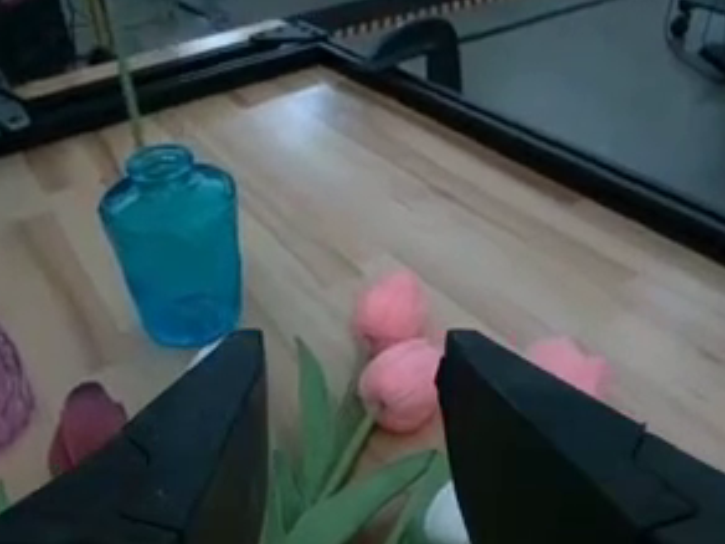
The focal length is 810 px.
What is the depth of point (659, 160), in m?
2.18
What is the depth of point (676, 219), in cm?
44.8
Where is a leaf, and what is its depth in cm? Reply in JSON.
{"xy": [331, 522], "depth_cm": 28.8}
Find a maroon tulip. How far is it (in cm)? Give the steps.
Position in the image: (93, 418)
Opposite edges: (47, 459), (110, 396)
Size in the image = √((110 − 47)² + (459 − 396)²) = 89 px
Physical size ≈ 3.6 cm
Depth = focal length × physical size ÷ size in the image = 810 × 3.6 ÷ 89 = 32.8 cm
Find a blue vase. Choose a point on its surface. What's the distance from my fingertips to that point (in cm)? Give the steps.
Where the fingertips would meet: at (364, 362), depth ≈ 10.9 cm
Blue vase: at (170, 209), depth ≈ 38.2 cm
Ahead = object depth − fingertip depth = 38.2 − 10.9 = 27.3 cm
Right of the fingertips ≈ -6.5 cm
Down from the fingertips ≈ -2.5 cm
Straight-line distance = √(ahead² + right² + down²) = √(27.3² + (-6.5)² + (-2.5)²) = 28.2 cm
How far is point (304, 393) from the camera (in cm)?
36.3
